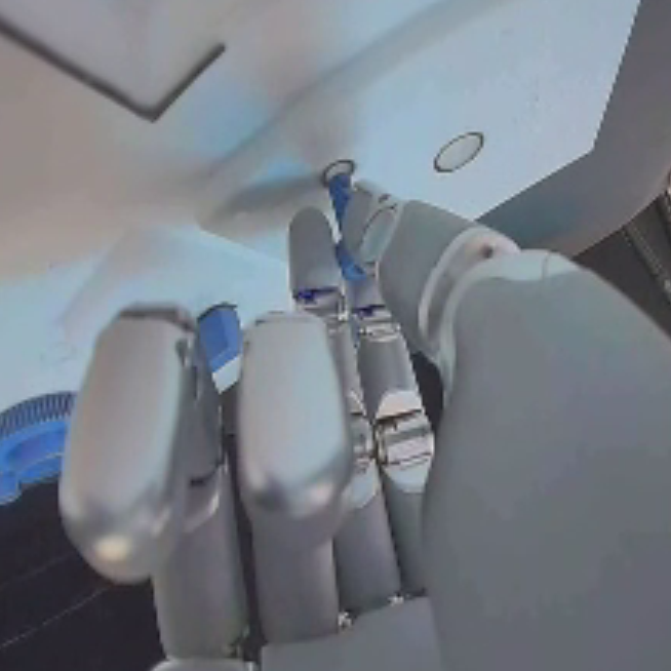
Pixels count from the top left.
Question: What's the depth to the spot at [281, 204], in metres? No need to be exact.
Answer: 0.14 metres

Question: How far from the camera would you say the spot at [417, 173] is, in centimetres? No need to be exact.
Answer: 16 centimetres

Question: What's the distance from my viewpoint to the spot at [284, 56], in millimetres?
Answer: 89 millimetres

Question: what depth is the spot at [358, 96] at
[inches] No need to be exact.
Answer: 4 inches

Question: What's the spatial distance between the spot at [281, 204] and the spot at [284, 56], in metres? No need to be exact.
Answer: 0.05 metres

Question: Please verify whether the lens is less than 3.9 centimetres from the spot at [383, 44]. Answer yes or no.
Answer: No

